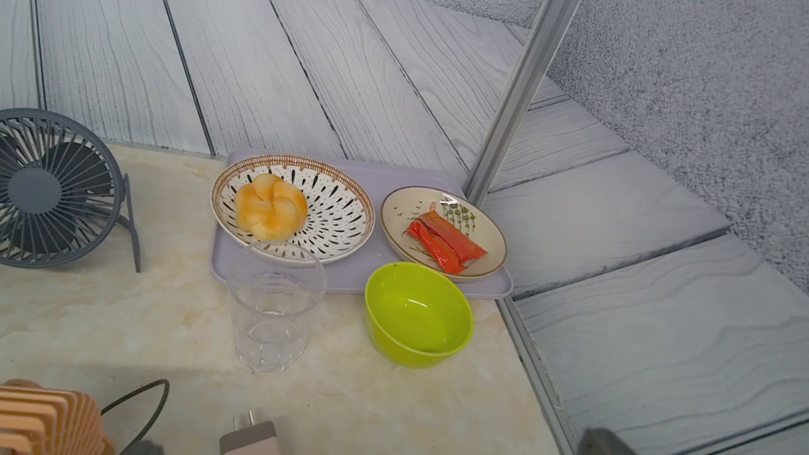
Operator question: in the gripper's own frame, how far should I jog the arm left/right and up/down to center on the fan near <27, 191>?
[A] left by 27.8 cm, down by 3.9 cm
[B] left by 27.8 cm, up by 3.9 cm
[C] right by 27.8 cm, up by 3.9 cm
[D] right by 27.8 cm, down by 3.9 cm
[A] left by 27.8 cm, down by 3.9 cm
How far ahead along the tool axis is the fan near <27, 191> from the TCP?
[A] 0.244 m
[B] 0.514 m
[A] 0.244 m
